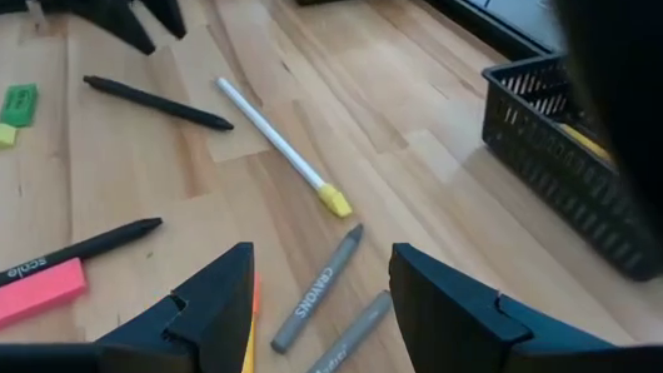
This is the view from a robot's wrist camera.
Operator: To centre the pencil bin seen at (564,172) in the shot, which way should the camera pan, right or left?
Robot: Right.
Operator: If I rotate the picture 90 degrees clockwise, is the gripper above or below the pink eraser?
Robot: Below.
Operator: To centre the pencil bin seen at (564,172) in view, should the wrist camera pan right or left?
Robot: Right.
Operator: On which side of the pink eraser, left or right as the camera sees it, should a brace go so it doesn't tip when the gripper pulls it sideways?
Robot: Right.
